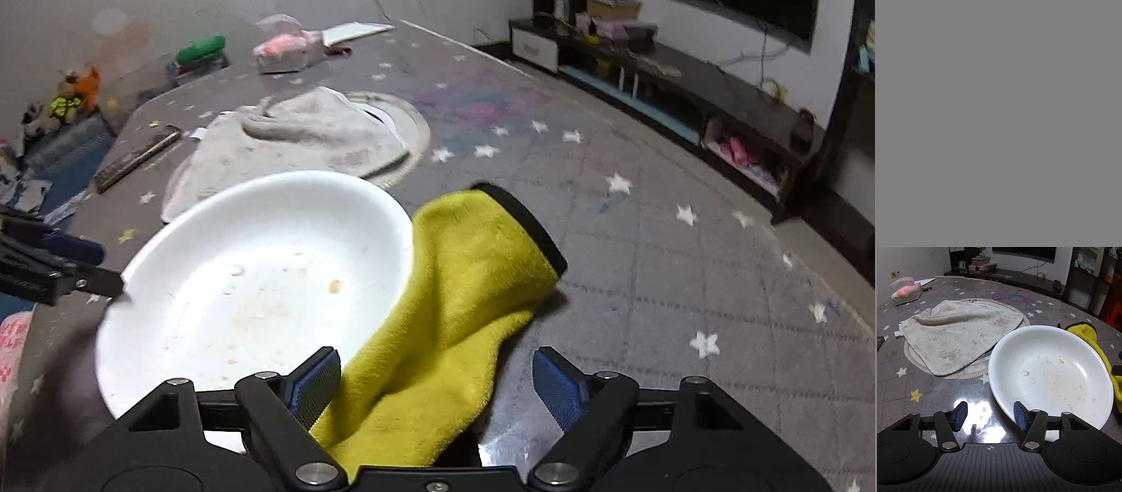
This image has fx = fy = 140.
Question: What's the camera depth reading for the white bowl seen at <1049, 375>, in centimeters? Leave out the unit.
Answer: 24.7

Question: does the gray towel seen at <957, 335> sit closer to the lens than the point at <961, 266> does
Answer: yes

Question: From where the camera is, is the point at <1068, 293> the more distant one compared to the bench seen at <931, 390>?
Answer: yes

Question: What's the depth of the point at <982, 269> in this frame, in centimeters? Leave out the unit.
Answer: 183.0

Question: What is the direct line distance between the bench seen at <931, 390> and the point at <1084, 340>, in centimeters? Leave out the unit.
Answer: 31.8

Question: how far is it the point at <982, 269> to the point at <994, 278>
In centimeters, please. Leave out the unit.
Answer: 37.8

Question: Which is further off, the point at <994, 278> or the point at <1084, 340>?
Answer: point at <994, 278>

